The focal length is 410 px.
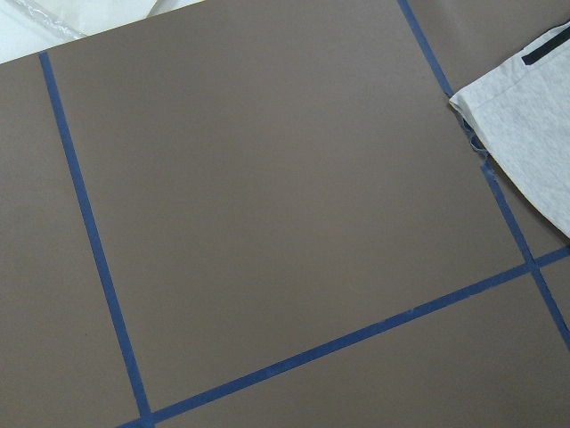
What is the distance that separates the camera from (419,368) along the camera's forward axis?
395 mm

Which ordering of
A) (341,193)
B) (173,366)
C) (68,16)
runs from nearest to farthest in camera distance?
(173,366), (341,193), (68,16)

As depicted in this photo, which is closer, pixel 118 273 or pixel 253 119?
pixel 118 273

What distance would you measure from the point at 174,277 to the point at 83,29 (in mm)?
390

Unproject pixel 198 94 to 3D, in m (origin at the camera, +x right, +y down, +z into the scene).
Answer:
(-0.095, -0.132, 0.449)

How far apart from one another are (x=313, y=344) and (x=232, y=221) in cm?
14.5

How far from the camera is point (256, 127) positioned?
1.451 ft

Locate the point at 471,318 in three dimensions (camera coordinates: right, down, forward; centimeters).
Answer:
(18.2, 10.0, 40.6)

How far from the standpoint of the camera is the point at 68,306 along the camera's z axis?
0.400 meters

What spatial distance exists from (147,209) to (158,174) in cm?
3.9

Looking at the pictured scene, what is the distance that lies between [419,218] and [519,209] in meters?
0.106

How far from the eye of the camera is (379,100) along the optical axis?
452 millimetres

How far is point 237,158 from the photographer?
43.5cm

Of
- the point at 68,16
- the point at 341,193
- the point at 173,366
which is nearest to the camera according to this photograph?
the point at 173,366

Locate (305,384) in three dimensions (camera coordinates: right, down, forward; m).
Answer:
(0.018, 0.158, 0.390)

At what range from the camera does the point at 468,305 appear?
16.07 inches

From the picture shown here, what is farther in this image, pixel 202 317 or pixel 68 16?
pixel 68 16

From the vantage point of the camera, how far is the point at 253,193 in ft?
1.402

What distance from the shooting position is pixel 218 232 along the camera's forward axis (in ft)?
1.372

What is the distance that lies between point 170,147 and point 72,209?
0.117 meters

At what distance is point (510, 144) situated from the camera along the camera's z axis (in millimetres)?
443

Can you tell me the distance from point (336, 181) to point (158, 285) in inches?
8.17
